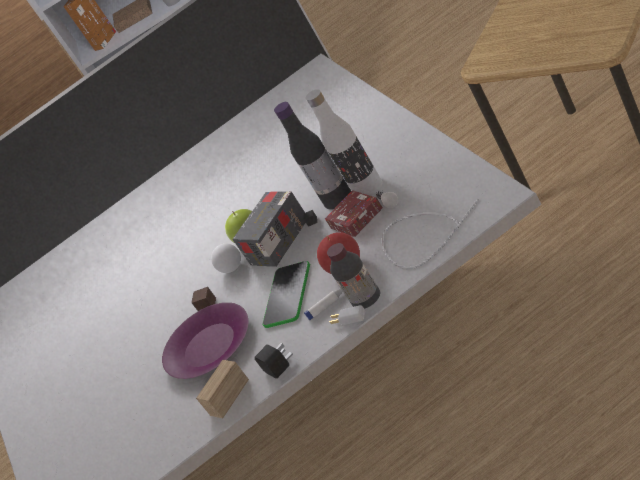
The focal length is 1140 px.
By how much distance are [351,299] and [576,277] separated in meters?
1.11

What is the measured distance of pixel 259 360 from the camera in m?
1.89

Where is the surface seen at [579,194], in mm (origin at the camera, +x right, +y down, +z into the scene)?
(699, -122, 3081)

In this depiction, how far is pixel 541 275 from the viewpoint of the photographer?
2923mm

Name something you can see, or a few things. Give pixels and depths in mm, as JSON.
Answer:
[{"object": "plug", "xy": [349, 315], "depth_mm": 1901}, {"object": "ball", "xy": [226, 258], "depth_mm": 2152}]

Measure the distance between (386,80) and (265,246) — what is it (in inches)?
78.87

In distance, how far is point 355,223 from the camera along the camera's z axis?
2.08 m

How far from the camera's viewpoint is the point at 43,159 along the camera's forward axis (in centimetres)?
249.7

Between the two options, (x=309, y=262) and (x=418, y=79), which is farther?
(x=418, y=79)

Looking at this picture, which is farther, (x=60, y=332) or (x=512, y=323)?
(x=512, y=323)

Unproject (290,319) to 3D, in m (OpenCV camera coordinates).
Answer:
(-0.051, 0.138, 1.986)

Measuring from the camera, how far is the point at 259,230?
211.3cm

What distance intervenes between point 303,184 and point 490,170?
423 millimetres

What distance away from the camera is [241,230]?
2.14 m

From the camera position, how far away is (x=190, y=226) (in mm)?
2382

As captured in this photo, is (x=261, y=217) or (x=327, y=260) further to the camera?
(x=261, y=217)

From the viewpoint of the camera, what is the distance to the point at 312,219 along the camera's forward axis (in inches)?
85.38

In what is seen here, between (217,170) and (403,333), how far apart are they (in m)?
0.78
